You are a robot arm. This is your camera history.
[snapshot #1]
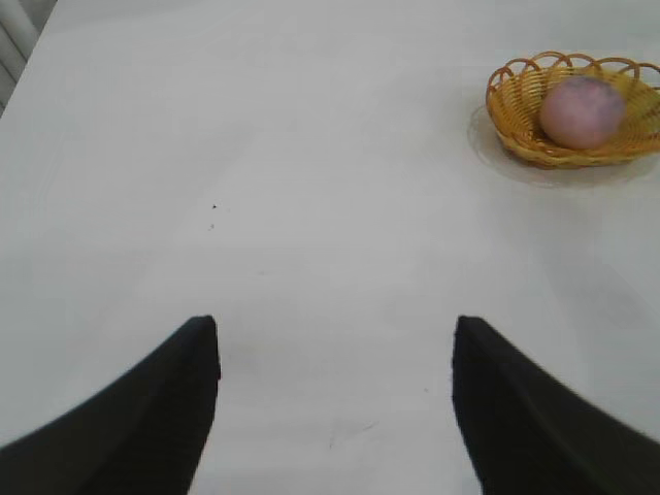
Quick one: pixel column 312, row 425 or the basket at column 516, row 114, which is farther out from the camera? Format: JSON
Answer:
{"value": "basket at column 516, row 114"}
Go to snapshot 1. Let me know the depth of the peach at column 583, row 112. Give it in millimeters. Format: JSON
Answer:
{"value_mm": 384}
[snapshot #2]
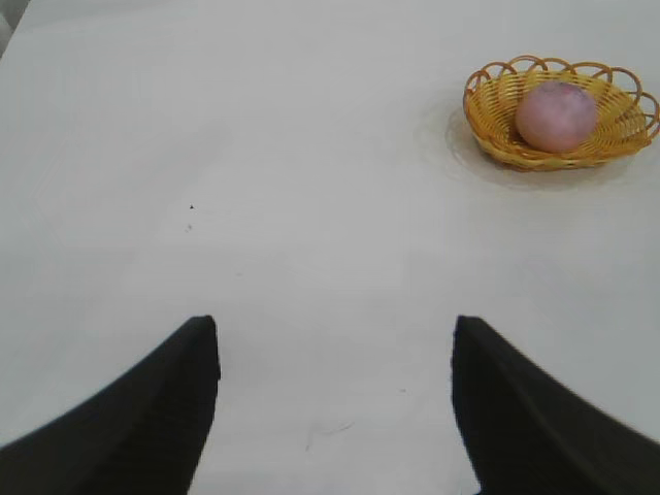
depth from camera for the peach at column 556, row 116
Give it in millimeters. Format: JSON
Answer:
{"value_mm": 389}
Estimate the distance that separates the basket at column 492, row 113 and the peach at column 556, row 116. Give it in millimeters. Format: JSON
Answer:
{"value_mm": 56}
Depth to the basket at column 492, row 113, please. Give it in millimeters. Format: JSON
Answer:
{"value_mm": 433}
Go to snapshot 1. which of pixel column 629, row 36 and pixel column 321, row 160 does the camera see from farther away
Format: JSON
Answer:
{"value": "pixel column 629, row 36"}
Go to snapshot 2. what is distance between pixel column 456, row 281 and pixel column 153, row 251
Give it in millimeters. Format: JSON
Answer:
{"value_mm": 195}
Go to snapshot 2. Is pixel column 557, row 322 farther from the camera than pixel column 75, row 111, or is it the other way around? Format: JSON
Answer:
{"value": "pixel column 75, row 111"}
